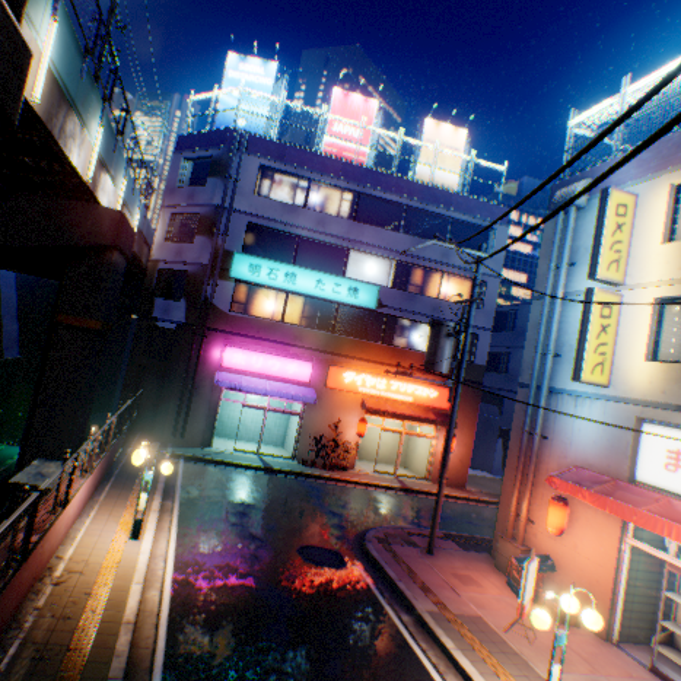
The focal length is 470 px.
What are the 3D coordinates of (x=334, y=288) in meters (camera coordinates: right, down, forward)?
(-0.41, -2.75, 24.07)

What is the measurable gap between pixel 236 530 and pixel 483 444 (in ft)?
79.3

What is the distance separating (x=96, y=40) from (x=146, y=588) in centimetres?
1351

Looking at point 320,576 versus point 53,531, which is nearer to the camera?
point 53,531

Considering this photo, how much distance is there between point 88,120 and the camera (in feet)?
41.4

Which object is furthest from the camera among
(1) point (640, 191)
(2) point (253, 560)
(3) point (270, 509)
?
(3) point (270, 509)

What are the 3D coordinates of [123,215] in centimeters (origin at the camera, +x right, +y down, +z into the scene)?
(-819, -473, 1659)

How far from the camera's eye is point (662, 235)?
41.6ft

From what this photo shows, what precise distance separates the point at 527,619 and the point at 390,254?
17.3m

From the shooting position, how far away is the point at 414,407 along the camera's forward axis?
84.6ft

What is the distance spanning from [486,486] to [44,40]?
2830 cm

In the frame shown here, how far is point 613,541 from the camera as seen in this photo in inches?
486

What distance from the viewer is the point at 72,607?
8125 millimetres

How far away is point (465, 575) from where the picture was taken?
14128mm

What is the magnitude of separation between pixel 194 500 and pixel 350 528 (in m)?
5.41

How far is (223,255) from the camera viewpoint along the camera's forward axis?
22.4 m

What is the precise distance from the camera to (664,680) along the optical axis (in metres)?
10.9

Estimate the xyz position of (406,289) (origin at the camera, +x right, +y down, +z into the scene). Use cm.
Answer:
(347, -287, 2611)

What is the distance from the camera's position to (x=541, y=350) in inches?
623

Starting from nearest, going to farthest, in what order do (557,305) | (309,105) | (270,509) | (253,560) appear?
(253,560) < (557,305) < (270,509) < (309,105)

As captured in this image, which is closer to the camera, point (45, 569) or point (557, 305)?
point (45, 569)

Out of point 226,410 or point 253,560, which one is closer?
point 253,560

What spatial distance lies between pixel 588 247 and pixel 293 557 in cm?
1250
